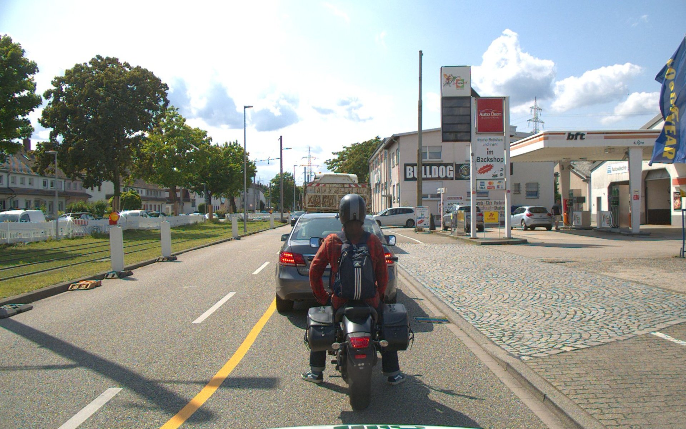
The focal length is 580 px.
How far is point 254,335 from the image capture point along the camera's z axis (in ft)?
23.6

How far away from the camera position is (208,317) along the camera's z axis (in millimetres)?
8338

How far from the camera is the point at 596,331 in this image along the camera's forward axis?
695cm

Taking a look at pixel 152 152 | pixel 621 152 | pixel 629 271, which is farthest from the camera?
pixel 152 152

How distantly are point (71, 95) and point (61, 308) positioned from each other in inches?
1393

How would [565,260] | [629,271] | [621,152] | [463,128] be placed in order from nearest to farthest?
[629,271]
[565,260]
[463,128]
[621,152]

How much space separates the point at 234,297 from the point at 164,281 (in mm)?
3463

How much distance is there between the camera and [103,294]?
11.3m

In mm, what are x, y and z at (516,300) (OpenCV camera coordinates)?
(2756, 1396, 9465)

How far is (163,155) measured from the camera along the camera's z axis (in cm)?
5415

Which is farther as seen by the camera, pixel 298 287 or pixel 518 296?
pixel 518 296

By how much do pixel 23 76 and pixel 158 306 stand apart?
2017 cm

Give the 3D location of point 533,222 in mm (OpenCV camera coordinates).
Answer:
(11343, 682, 35391)

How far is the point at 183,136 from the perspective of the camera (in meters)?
58.1

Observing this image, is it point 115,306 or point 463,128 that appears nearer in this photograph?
point 115,306

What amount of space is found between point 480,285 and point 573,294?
1.96 meters

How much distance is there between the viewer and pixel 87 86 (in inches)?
1486

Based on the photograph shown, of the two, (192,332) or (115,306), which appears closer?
(192,332)

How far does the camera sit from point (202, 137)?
58709 millimetres

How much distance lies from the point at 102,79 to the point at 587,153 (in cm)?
3152

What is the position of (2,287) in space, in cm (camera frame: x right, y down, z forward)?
(-731, 154, 1219)

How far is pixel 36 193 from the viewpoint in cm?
6456

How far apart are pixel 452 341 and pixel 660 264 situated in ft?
32.6
